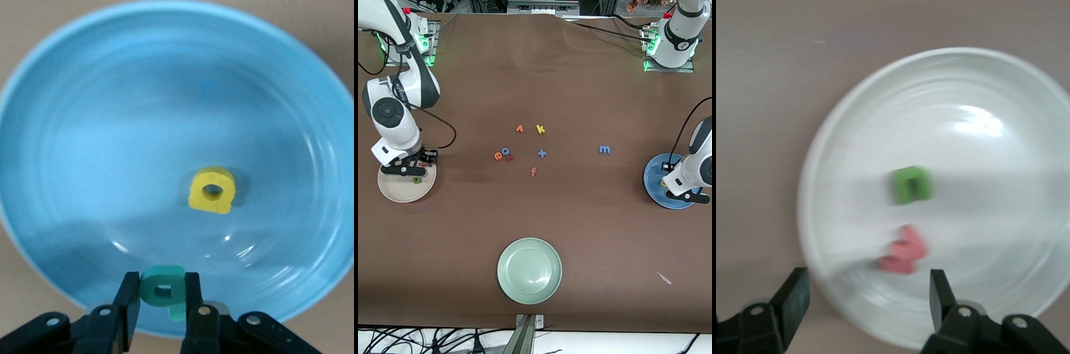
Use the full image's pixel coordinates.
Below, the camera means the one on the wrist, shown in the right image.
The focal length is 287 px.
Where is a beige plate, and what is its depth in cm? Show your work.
Position in the image: (1006, 184)
Opposite edges: (908, 57), (979, 302)
Span in the image = √((979 - 908)² + (302 - 57)²) = 255 px
Actual span ≈ 17.9 cm
Depth = focal length · actual span / span in the image = 287 · 17.9 / 255 = 20.1 cm
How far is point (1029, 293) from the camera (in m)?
0.209
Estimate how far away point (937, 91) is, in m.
0.186
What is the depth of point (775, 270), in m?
0.198
